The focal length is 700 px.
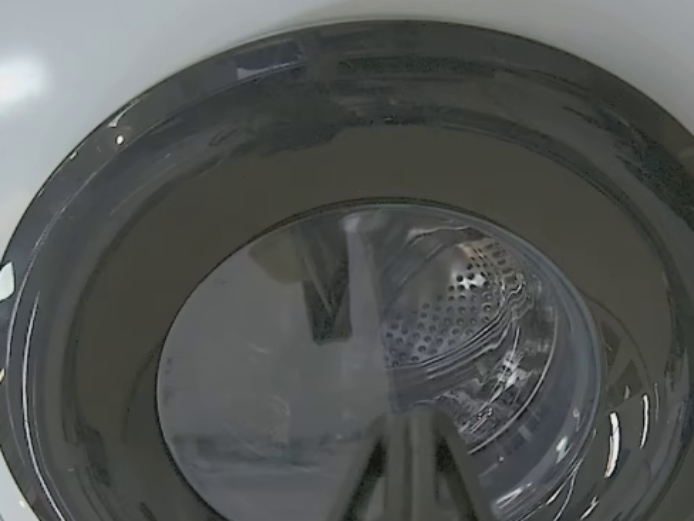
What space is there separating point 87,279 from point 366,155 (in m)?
0.166

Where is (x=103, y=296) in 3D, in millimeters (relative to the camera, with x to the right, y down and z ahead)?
(-135, 22, 400)

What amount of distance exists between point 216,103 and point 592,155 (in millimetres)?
187

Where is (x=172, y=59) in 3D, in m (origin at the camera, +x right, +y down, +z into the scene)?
(-0.087, -0.101, 0.371)

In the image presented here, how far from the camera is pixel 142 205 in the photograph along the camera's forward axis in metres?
0.368

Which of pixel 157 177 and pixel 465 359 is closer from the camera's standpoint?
pixel 157 177

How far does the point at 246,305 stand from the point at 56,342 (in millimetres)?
113

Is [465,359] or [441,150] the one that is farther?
[465,359]

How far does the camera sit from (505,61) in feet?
1.075

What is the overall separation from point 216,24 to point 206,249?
11.7 cm

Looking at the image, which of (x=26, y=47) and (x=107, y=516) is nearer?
(x=26, y=47)

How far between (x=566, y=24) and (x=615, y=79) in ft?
0.143

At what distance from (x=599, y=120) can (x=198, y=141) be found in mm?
197

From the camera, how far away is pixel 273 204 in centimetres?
37.5

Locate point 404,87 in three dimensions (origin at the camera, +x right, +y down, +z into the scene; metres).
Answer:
(0.028, -0.081, 0.335)

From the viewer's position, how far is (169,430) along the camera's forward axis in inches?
18.74

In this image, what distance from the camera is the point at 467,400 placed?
50.8 centimetres

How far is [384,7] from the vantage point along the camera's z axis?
355 millimetres

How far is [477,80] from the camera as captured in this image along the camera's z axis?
1.090 ft

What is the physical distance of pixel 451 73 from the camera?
1.086ft

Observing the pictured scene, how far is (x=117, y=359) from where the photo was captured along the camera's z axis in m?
0.428
